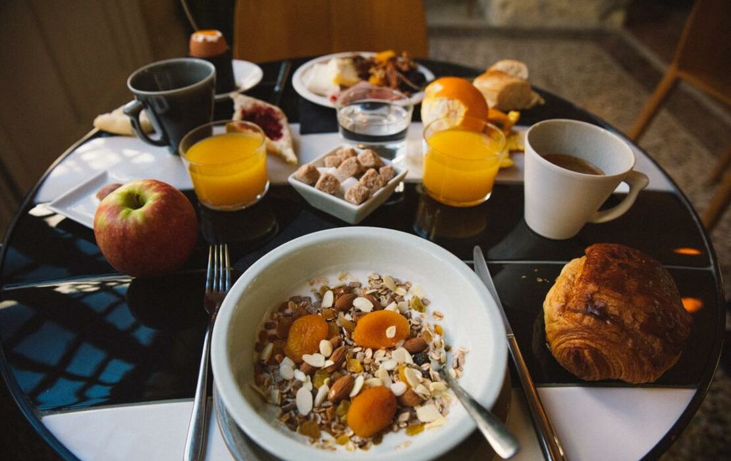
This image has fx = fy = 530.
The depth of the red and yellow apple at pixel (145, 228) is 0.413 metres.
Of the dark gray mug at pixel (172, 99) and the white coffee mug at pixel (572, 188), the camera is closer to the white coffee mug.
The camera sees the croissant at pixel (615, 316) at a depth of 0.352 metres.
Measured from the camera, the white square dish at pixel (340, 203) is 0.465 metres away.
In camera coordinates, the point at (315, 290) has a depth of 0.404 metres.
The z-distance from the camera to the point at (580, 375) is 0.359 metres.
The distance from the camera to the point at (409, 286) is 0.404 metres.
